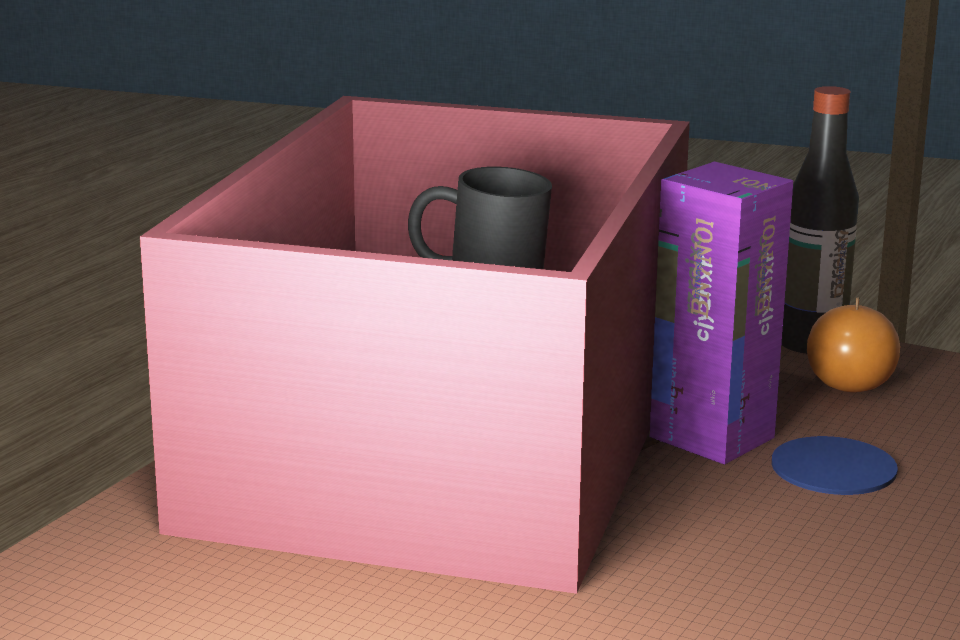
<question>What's the depth to the box at pixel 719,309?</question>
<answer>1.32 m.</answer>
<question>Tell me if the mug at pixel 491,217 is farther away than the bottle at pixel 821,223.</question>
<answer>Nope.</answer>
<question>does the surface at 846,355 sit closer to the lens than the surface at 246,393 does</question>
<answer>Nope.</answer>
<question>Based on this photo, what's the distance between the box at pixel 719,309 and the bottle at pixel 821,223?</question>
<answer>0.25 m.</answer>
<question>How far off is the surface at 626,469 from whoever took this picture?</question>
<answer>1.32 m.</answer>
<question>What's the range from the camera to the surface at 360,189?</question>
<answer>1.54 m.</answer>
<question>Work out how far the coaster at pixel 834,465 is from the camera's viewpoint.</question>
<answer>1.35 m.</answer>
<question>What is the depth value of the surface at 552,501?</question>
<answer>1.15 m.</answer>
